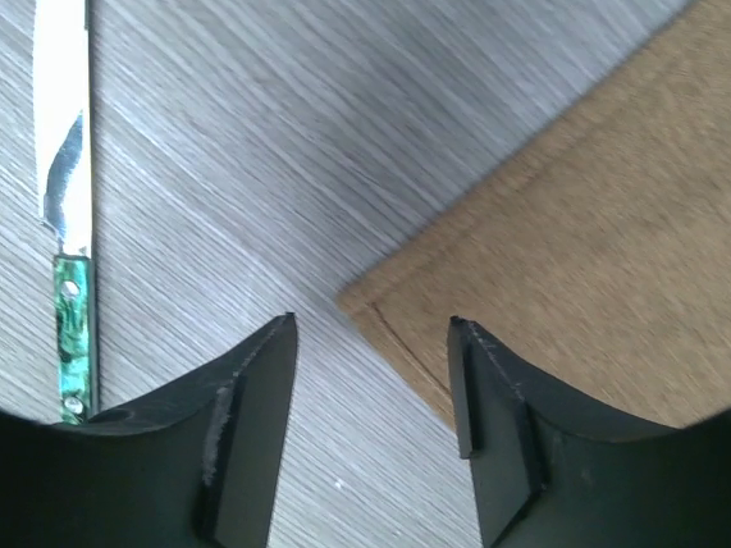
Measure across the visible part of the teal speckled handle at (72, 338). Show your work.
Physical size ≈ 1.3 cm
Edges: (57, 339), (94, 337)
Size in the image = √((94 - 57)² + (339 - 337)²) = 37 px
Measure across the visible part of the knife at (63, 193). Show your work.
Physical size ≈ 1.9 cm
Edges: (38, 194), (91, 193)
Size in the image = √((91 - 38)² + (194 - 193)²) = 53 px
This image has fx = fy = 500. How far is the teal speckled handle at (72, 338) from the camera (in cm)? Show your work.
Depth = focal length · physical size / size in the image = 500 · 1.3 / 37 = 17.6 cm
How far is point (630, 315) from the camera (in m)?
0.18
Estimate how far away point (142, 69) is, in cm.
16.2
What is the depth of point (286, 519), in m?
0.21
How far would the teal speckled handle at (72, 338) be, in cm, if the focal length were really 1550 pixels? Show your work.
Depth = focal length · physical size / size in the image = 1550 · 1.3 / 37 = 54.5 cm
